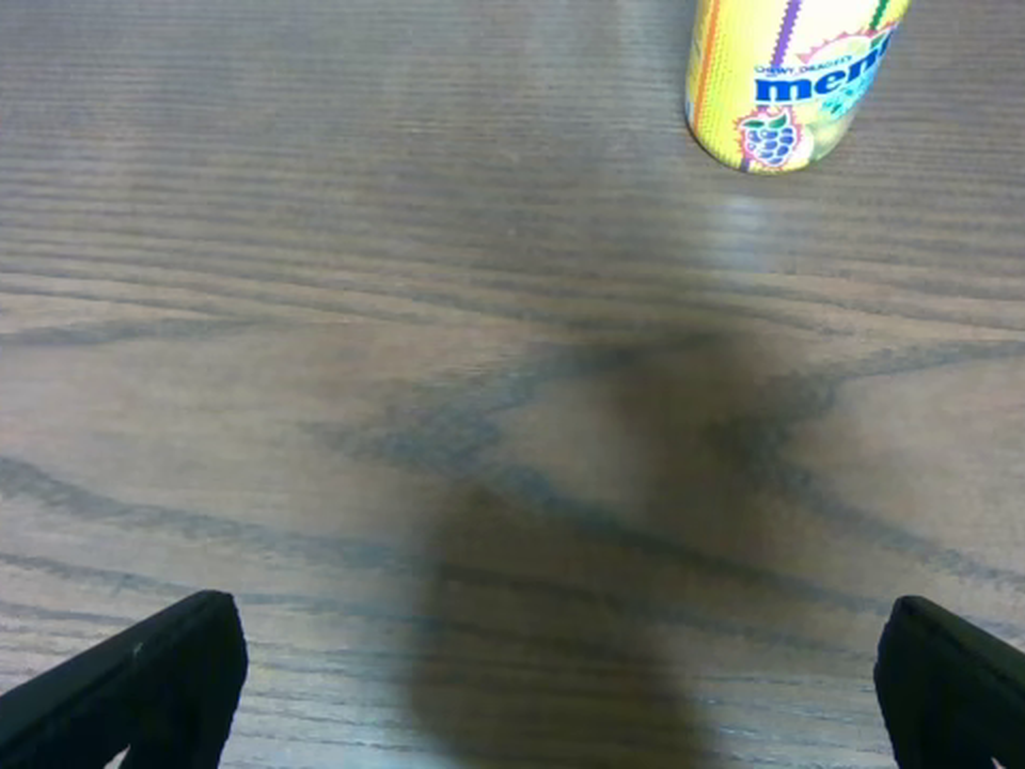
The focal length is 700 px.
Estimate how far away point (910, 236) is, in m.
0.223
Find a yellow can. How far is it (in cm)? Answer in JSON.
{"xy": [789, 54], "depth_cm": 18.6}
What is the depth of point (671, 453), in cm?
20.3
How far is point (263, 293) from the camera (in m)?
0.228
